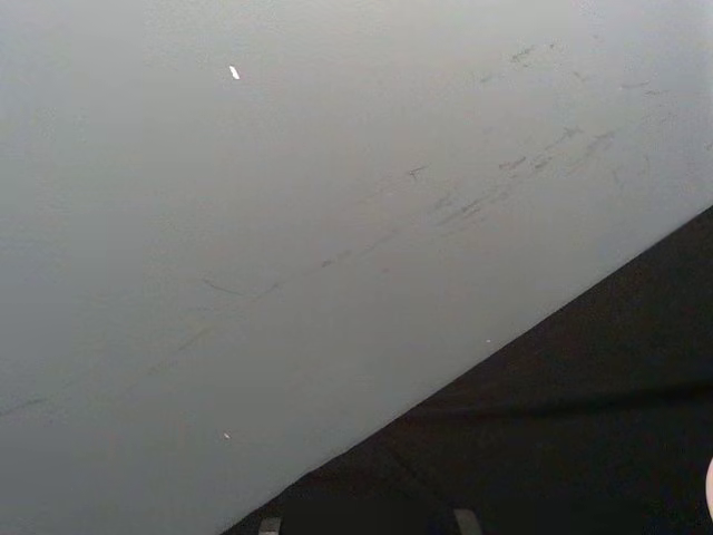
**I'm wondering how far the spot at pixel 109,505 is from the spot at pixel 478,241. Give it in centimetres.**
39.9 centimeters

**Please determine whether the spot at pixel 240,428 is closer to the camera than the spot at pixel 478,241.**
yep

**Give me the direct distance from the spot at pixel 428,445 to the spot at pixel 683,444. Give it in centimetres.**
21.3 centimeters

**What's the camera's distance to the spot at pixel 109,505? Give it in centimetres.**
35.1 centimeters

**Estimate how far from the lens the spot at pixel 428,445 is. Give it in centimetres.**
38.7 centimeters

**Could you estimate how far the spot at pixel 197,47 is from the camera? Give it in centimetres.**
34.3 centimeters

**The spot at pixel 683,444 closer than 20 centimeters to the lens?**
nope

